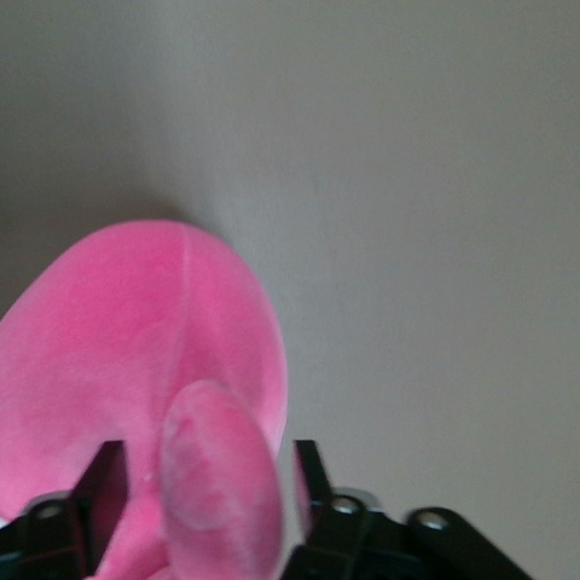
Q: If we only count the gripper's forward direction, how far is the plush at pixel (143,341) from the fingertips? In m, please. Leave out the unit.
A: 0.014
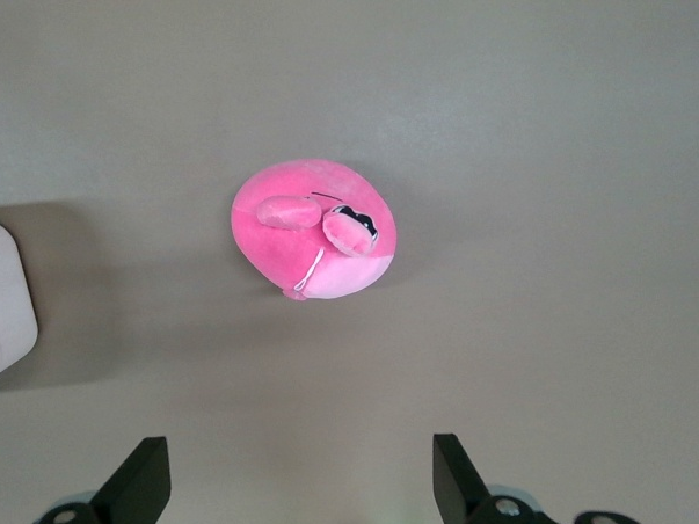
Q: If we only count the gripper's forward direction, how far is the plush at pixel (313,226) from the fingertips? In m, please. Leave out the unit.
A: 0.285
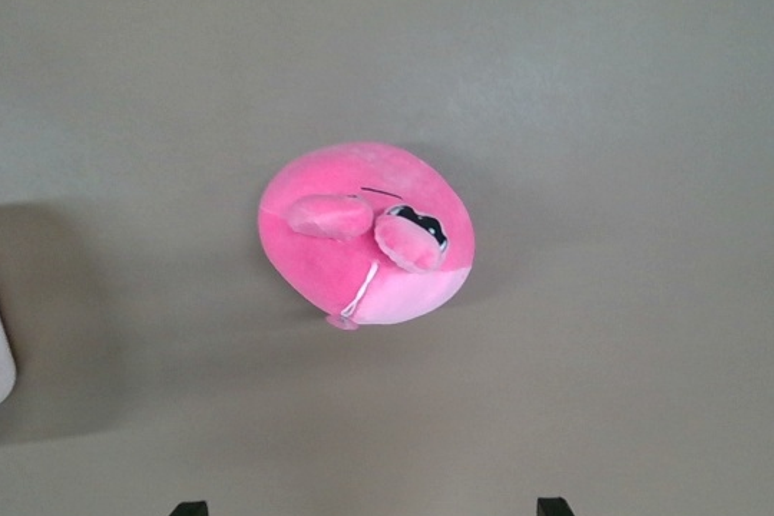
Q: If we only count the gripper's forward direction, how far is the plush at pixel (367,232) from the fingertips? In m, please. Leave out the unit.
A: 0.259
